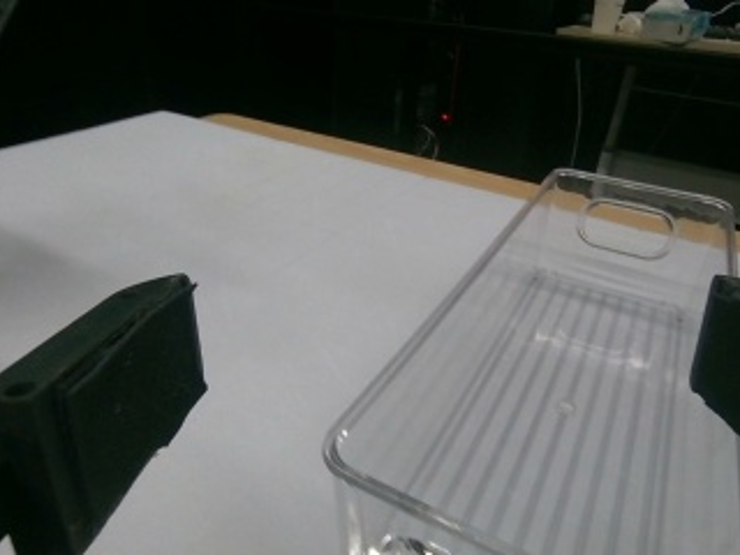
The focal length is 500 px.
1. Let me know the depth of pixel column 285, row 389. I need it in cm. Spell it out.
twenty-five centimetres
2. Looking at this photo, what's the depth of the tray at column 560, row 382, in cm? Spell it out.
twenty-six centimetres
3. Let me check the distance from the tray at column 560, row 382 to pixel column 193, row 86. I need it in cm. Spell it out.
one hundred sixty centimetres
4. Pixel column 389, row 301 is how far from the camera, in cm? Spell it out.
thirty-two centimetres
